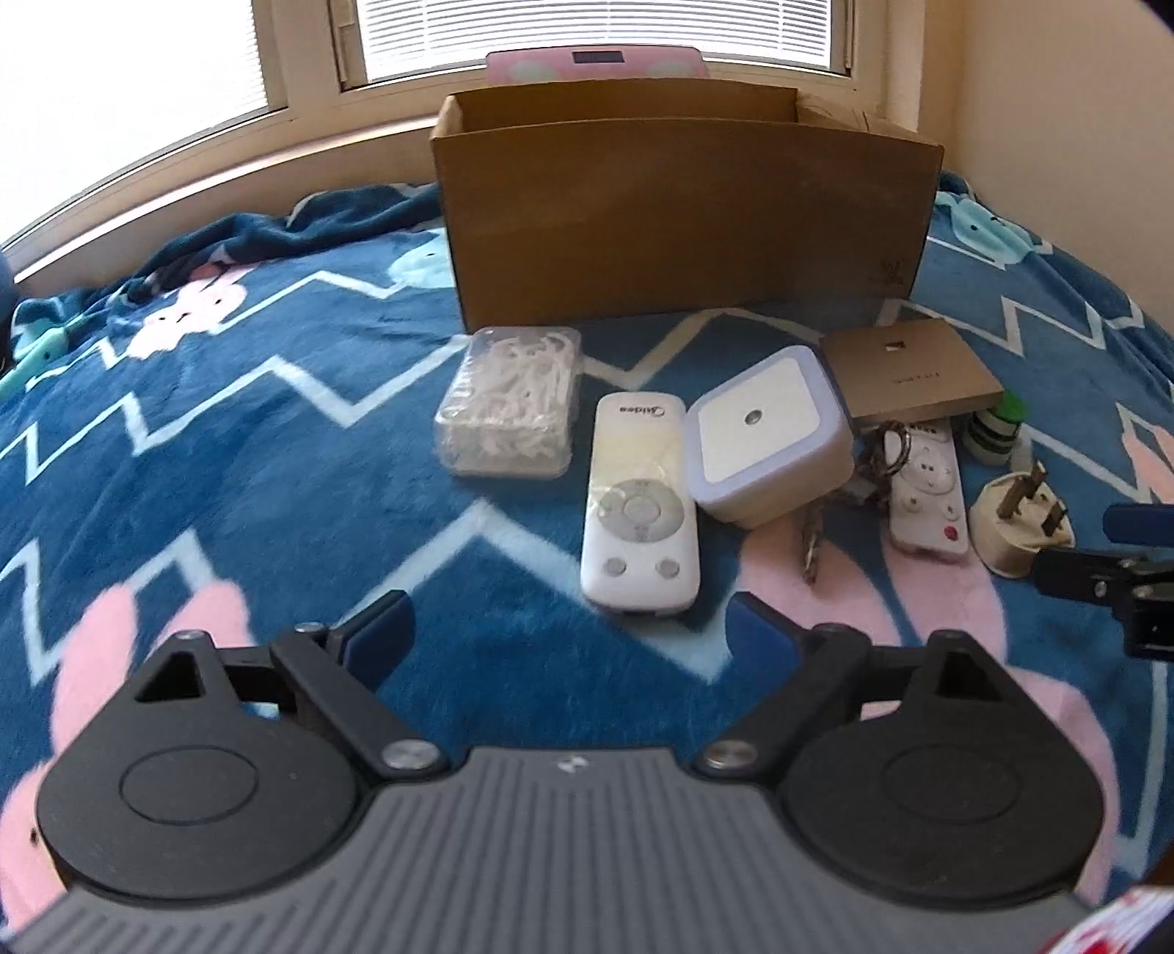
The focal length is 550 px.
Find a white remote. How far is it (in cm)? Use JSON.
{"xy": [642, 561], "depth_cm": 18.6}
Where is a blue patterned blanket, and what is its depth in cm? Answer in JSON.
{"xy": [221, 461], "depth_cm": 26.0}
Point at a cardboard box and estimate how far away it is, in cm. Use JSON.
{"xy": [588, 197], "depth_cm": 27.6}
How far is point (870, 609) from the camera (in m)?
0.18
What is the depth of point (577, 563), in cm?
20.4
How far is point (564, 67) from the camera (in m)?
0.51
